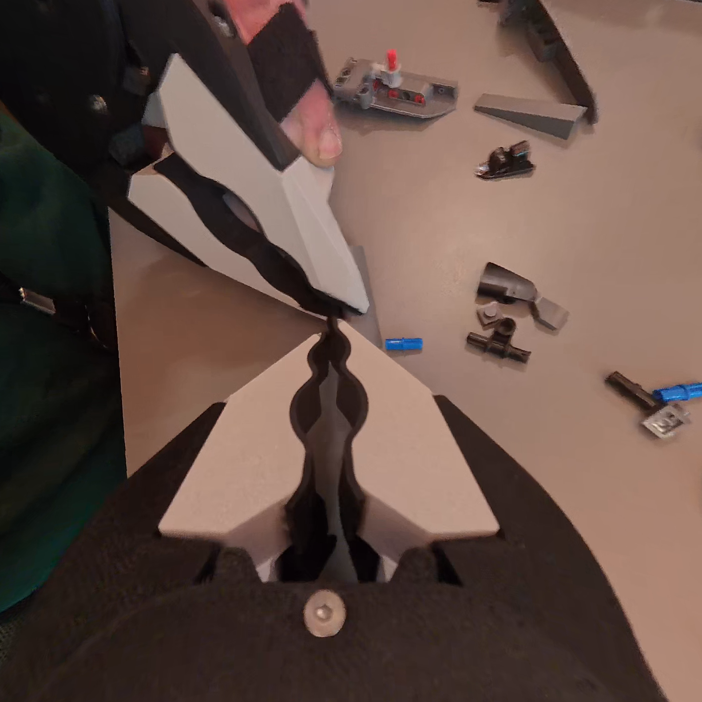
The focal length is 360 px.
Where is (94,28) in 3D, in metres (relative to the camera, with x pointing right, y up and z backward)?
(-0.071, 0.088, -0.098)

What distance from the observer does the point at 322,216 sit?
130 mm

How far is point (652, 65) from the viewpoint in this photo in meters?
0.173

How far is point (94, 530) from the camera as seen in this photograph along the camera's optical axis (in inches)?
2.33

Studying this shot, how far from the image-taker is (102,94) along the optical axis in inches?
4.36

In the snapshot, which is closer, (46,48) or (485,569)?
(485,569)

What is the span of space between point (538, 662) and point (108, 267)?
0.272m

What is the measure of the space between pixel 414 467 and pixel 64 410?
200 mm

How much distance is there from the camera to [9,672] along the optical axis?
0.138 ft

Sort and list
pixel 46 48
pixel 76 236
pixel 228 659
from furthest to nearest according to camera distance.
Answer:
pixel 76 236
pixel 46 48
pixel 228 659

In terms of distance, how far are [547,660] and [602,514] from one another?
0.102 meters

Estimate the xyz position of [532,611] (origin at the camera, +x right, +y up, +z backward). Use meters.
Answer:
(0.027, -0.039, -0.053)

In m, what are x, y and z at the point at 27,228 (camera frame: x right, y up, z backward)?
(-0.175, 0.066, -0.185)

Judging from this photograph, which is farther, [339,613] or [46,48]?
[46,48]

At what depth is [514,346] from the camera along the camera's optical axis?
14.9cm

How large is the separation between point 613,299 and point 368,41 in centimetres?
20.2

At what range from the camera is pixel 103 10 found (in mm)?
94

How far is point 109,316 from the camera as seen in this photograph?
8.27 inches

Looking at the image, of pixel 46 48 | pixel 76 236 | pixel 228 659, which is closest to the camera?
pixel 228 659

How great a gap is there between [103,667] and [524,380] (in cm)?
14.5

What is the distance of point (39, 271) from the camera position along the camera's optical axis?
0.184 m

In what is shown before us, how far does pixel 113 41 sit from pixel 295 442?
0.121 metres
